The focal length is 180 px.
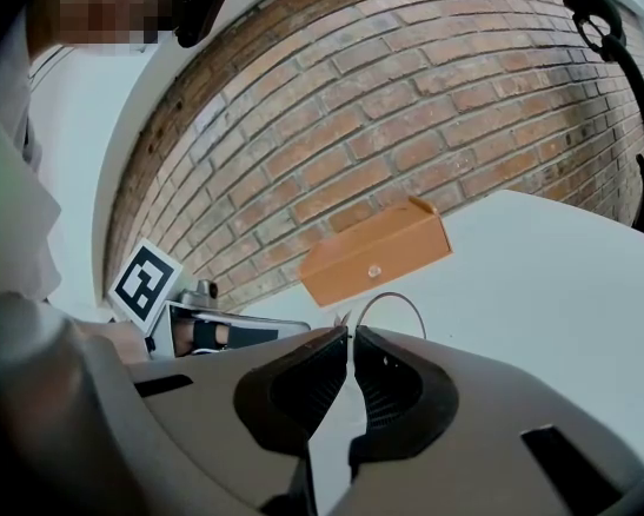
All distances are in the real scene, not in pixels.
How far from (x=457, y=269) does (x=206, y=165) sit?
590mm

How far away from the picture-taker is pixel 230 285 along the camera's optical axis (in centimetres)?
56.6

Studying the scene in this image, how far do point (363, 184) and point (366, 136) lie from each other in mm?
99

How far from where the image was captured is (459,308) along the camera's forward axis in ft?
0.507

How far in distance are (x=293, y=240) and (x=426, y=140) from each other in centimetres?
37.2

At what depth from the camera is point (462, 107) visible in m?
0.217

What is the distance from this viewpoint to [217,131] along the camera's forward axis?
1.173ft

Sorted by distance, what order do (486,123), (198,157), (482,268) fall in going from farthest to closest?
(198,157) → (486,123) → (482,268)

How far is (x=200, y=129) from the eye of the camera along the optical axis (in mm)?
362

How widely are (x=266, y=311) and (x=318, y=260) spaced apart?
0.229 meters

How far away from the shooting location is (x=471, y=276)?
0.569 ft

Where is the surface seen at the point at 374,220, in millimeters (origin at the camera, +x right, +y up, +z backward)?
(104, 73, -335)

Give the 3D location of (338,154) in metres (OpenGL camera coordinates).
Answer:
(0.029, 0.210, -0.327)

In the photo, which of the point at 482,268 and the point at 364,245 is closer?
the point at 482,268

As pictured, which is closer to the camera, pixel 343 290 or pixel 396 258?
pixel 396 258

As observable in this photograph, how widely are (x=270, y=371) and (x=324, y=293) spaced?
0.247 meters

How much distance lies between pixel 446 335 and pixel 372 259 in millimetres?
145

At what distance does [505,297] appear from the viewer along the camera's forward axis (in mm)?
122

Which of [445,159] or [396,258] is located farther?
[445,159]

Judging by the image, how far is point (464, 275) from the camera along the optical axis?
18.2 cm

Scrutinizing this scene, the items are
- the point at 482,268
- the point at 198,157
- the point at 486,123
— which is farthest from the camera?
the point at 198,157

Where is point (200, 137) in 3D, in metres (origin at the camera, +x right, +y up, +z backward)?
(-0.332, 0.305, -0.372)

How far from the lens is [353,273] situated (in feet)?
0.904
